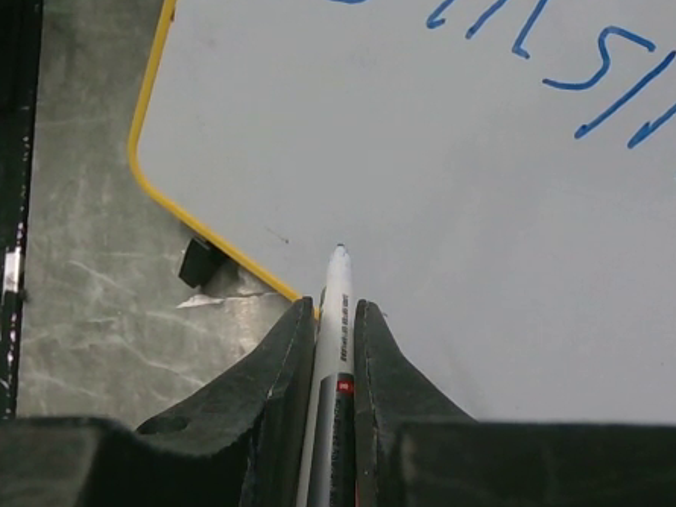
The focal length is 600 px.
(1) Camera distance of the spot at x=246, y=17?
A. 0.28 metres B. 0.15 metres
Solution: A
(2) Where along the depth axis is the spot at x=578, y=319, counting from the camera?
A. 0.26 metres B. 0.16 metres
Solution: A
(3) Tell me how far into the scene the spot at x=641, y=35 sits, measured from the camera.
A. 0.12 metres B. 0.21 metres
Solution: B
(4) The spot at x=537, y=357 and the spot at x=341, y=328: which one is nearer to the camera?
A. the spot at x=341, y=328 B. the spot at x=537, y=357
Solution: A
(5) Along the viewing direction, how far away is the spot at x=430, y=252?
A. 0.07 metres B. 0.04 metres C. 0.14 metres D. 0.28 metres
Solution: D
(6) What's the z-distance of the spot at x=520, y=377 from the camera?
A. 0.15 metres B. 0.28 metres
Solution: B
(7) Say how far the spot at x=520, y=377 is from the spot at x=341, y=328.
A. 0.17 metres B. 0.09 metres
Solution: A
